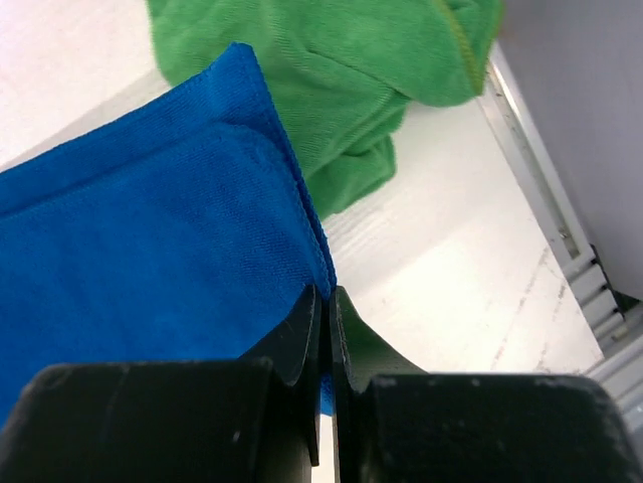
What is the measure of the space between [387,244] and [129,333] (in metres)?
0.166

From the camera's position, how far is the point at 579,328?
1.082 ft

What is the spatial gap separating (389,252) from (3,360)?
235 mm

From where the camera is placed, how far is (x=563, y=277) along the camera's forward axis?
0.311 m

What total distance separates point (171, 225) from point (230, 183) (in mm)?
37

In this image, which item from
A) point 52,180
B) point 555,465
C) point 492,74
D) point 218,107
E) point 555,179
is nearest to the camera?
point 555,465

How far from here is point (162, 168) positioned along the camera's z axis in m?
0.162

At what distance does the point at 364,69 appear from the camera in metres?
0.186

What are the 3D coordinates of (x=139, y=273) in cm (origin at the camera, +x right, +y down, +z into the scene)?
(-8.8, 1.2, 18.1)

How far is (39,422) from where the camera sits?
3.1cm

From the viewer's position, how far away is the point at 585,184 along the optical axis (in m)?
0.278

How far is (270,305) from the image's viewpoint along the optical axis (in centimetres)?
16.1

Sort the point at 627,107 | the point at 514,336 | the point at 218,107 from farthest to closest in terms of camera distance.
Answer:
the point at 514,336 → the point at 627,107 → the point at 218,107

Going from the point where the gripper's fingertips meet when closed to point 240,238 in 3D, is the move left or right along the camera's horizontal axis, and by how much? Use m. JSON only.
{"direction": "left", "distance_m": 0.034}

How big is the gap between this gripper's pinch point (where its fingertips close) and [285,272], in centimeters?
1.8

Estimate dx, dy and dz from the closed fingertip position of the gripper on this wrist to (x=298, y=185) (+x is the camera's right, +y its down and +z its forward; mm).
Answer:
(-10, -40, -8)

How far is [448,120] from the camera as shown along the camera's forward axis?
255 millimetres

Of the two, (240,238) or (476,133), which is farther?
(476,133)

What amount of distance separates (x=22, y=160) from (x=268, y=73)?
146 millimetres

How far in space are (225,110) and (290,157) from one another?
3.3 cm

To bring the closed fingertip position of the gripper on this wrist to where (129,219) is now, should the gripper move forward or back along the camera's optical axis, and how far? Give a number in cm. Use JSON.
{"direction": "forward", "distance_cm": 2.5}

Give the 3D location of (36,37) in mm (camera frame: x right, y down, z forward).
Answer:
(-151, -108, 201)

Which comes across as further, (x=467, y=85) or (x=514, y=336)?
(x=514, y=336)

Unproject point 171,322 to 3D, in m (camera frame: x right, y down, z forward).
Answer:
(-0.074, 0.035, 0.185)

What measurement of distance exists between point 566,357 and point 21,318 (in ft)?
1.282

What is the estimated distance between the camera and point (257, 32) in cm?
18.6

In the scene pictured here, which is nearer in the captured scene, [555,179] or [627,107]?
[627,107]
